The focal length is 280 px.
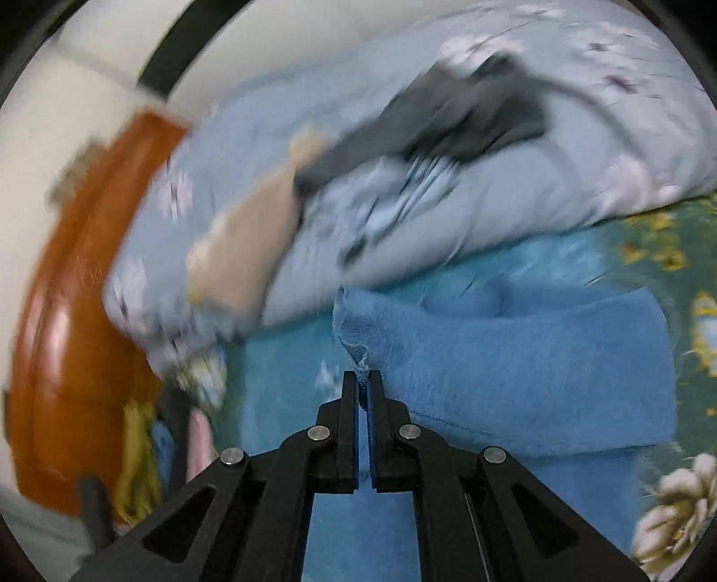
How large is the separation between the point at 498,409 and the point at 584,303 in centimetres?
14.6

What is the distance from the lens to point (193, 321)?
0.551 metres

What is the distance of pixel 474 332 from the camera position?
20.7cm

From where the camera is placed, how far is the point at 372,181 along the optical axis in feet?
1.045

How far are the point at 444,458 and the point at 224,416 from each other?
1.965 feet

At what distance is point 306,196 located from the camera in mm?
408

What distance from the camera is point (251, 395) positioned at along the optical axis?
493 mm

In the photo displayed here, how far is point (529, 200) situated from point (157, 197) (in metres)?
0.981

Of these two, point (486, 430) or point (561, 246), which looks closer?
point (486, 430)

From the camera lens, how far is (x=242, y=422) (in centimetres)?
48.4

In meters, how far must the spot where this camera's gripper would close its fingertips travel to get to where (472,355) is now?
0.110

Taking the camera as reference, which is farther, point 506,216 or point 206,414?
point 206,414

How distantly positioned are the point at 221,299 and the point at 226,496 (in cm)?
40.3

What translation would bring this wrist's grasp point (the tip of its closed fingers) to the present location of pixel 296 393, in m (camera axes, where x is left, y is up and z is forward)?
(0.096, -0.104, 0.294)

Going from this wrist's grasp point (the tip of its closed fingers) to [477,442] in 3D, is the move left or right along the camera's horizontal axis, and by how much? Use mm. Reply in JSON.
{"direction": "right", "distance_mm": 84}

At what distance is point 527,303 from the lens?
238 mm

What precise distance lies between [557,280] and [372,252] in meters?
0.222

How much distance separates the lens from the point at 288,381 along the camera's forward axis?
44.3cm

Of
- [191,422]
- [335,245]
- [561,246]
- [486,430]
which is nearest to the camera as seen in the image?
[486,430]

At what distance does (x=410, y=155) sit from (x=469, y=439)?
303mm

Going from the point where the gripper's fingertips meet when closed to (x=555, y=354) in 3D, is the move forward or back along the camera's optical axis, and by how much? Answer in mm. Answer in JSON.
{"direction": "forward", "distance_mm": 46}

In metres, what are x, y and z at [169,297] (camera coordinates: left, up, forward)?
(0.444, 0.023, 0.547)

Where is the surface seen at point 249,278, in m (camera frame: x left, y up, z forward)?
(0.164, 0.044, 0.405)

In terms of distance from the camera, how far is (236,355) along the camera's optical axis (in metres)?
0.569

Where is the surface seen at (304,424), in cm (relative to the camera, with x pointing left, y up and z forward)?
(8.0, -18.1, 39.4)

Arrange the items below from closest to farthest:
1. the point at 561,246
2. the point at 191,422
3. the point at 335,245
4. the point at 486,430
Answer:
the point at 486,430 < the point at 561,246 < the point at 335,245 < the point at 191,422

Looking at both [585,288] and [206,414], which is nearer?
[585,288]
